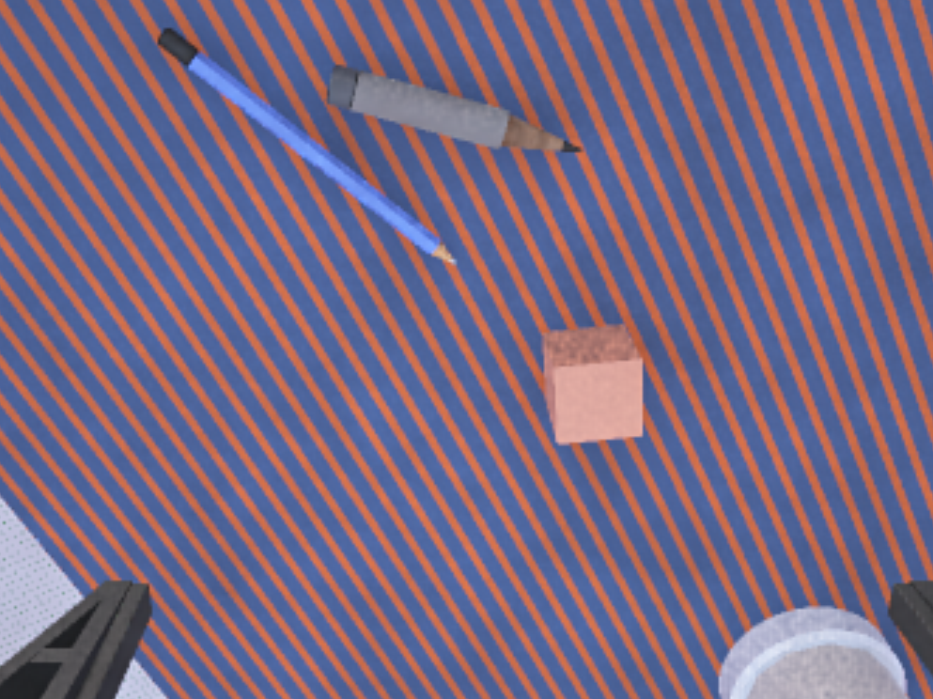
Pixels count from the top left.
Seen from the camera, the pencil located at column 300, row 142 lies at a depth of 0.374 meters.
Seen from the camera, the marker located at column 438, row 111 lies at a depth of 0.363 meters.
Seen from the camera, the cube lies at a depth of 0.386 meters.
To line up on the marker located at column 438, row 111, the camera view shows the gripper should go up.
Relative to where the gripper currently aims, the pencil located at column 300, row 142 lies 0.061 meters left and 0.004 meters up.
